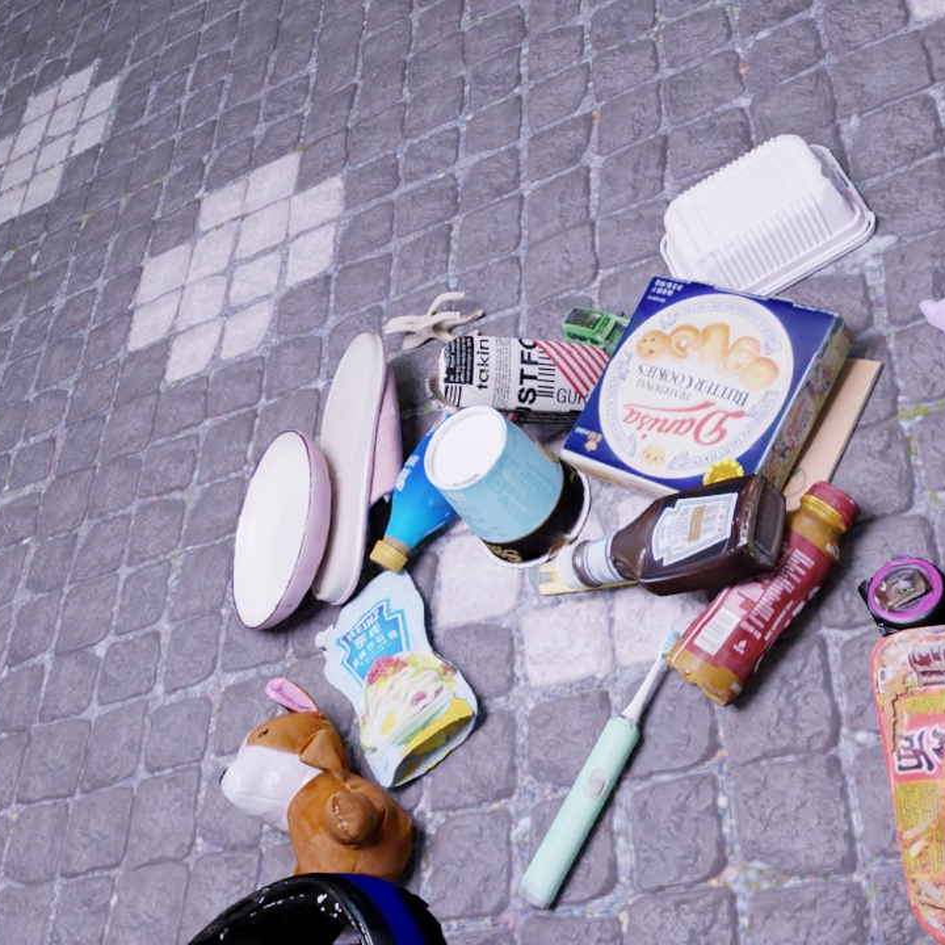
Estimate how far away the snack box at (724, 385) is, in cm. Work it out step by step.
Endpoints: (757, 296), (659, 494)
Real size ≈ 17.9 cm
Apparent size = sqrt((757 - 659)^2 + (494 - 296)^2) = 221 px
Focal length ≈ 1200 px
Depth = focal length * real size / apparent size = 1200 * 17.9 / 221 = 97.2 cm
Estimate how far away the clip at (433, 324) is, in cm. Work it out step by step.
Endpoints: (401, 348), (481, 309)
Real size ≈ 9.0 cm
Apparent size = sqrt((481 - 401)^2 + (348 - 309)^2) = 89 px
Depth = focal length * real size / apparent size = 1200 * 9.0 / 89 = 121.3 cm
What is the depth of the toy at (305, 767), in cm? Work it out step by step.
Endpoints: (256, 727), (395, 881)
Real size ≈ 16.6 cm
Apparent size = sqrt((395 - 256)^2 + (881 - 727)^2) = 207 px
Depth = focal length * real size / apparent size = 1200 * 16.6 / 207 = 96.2 cm
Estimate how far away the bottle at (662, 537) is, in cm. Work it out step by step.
Endpoints: (536, 585), (787, 516)
Real size ≈ 19.5 cm
Apparent size = sqrt((787 - 536)^2 + (585 - 516)^2) = 260 px
Depth = focal length * real size / apparent size = 1200 * 19.5 / 260 = 90.0 cm
